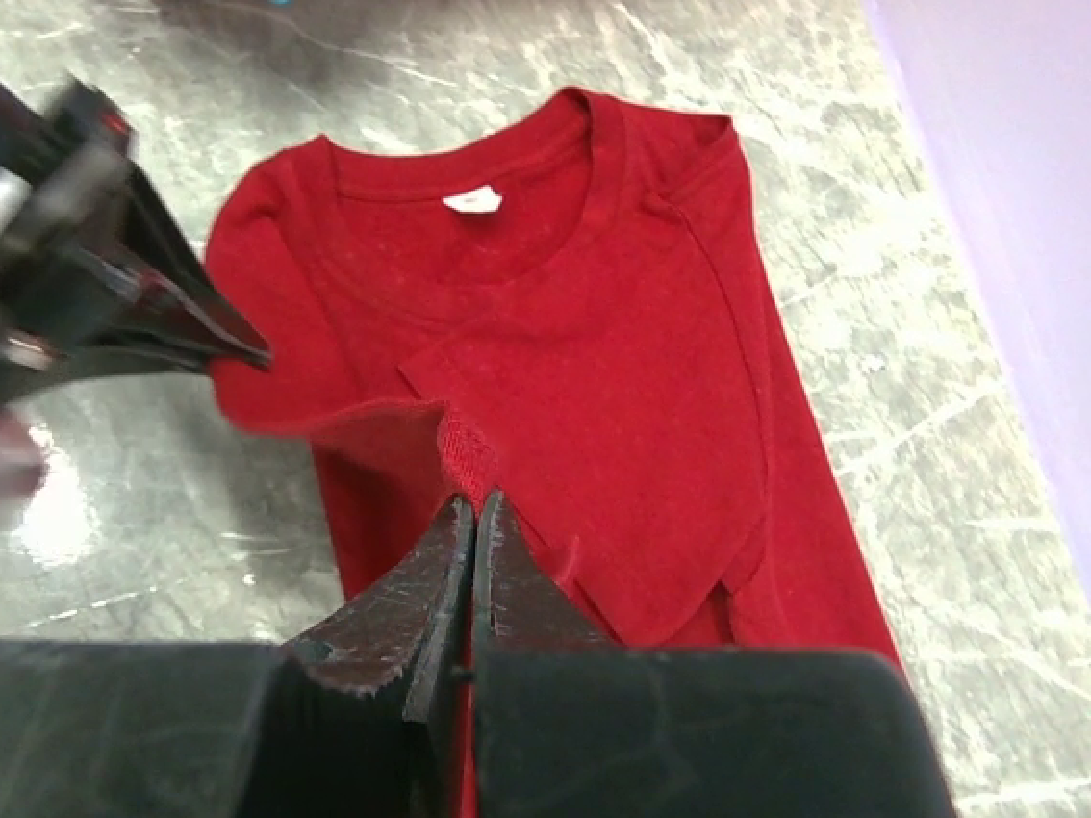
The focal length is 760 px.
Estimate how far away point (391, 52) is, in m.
0.400
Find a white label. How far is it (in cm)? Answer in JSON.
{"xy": [483, 201], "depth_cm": 39.1}
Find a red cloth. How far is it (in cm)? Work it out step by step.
Location: (574, 351)
Edges: (321, 487), (785, 345)
Size in the image = √((785 − 321)² + (487 − 345)²) = 485 px
True size ≈ 25.6 cm
Distance = focal length × true size ÷ size in the image = 760 × 25.6 ÷ 485 = 40.1 cm
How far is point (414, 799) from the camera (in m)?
0.061
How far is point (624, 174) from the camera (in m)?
0.411
